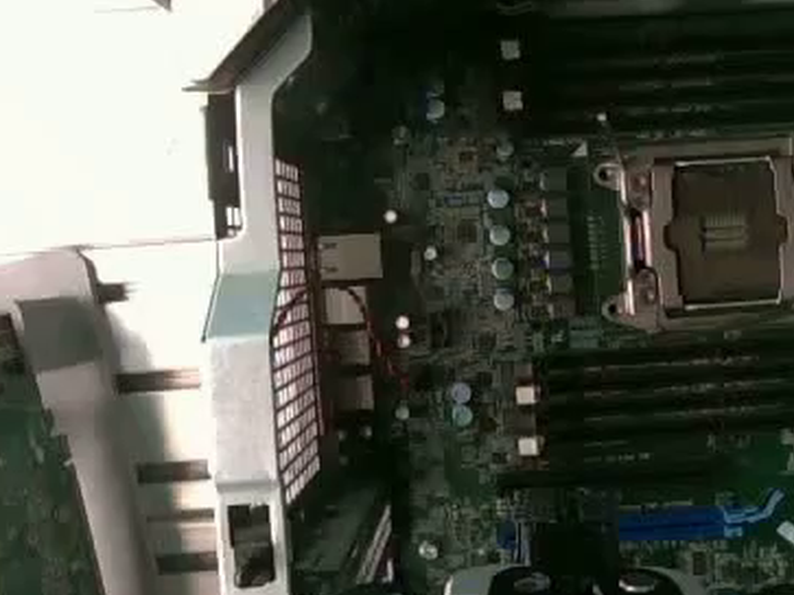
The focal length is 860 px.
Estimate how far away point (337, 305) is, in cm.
32.4
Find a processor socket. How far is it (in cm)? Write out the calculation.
Position in the image: (725, 235)
Edges: (714, 143), (726, 324)
Apparent size = √((726 - 714)² + (324 - 143)²) = 181 px
Actual size ≈ 7.4 cm
Depth = focal length · actual size / apparent size = 860 · 7.4 / 181 = 35.2 cm
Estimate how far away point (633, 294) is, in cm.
34.9
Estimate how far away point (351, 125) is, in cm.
34.1
